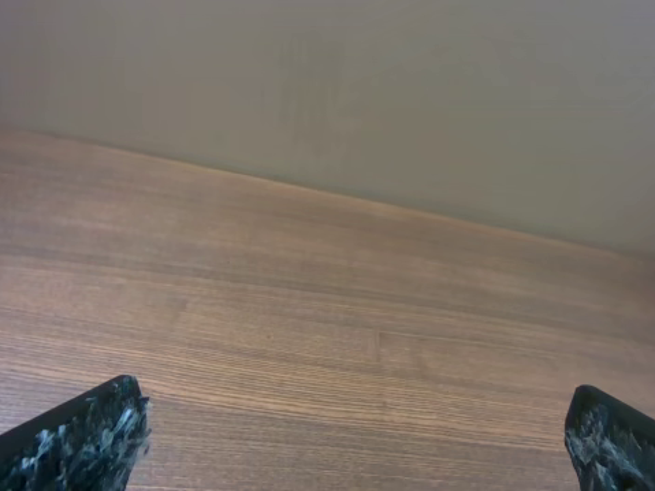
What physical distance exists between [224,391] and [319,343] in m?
0.087

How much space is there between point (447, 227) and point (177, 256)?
1.182 feet

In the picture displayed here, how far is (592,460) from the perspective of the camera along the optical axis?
82mm

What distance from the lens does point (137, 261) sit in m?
0.407

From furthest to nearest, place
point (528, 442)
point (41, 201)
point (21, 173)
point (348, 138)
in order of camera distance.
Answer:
point (348, 138) → point (21, 173) → point (41, 201) → point (528, 442)

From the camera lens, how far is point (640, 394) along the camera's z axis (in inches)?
15.08

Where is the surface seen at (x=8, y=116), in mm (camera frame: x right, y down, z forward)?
(-411, -166, 602)

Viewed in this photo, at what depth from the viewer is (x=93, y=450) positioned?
8.1cm

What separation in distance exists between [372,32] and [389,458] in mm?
471

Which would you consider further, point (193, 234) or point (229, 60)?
point (229, 60)

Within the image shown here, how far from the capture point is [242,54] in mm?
555

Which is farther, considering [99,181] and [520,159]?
[520,159]

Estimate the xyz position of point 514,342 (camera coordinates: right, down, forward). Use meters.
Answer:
(0.180, 0.093, 0.413)

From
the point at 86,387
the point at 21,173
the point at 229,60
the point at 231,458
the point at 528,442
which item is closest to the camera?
the point at 231,458

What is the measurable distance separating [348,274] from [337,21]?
0.307 metres

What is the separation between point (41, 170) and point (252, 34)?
286 millimetres

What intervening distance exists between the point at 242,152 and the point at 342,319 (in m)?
0.323

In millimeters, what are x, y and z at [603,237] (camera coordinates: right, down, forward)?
(441, -13, 674)

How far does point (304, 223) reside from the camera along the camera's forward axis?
53.5 centimetres

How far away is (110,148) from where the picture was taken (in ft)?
1.990

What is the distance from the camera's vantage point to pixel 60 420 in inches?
2.90

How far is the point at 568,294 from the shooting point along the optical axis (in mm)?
517

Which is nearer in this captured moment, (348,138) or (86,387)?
(86,387)
